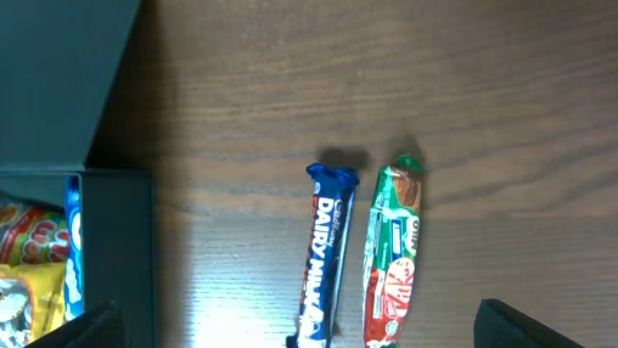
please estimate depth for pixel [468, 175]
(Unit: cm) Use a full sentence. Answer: From the lens, pixel [468, 175] is about 27.9 centimeters away.
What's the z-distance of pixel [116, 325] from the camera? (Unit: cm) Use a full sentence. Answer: The range from the camera to pixel [116, 325] is 9.1 centimeters.
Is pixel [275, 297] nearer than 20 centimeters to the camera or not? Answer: No.
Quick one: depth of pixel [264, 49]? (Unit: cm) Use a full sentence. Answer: In this image, the depth of pixel [264, 49] is roughly 30.3 centimeters.
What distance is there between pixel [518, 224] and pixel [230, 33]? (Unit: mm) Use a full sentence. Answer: The straight-line distance between pixel [518, 224] and pixel [230, 33] is 253 millimeters.
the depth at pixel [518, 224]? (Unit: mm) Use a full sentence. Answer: In camera coordinates, pixel [518, 224] has a depth of 274 millimeters.
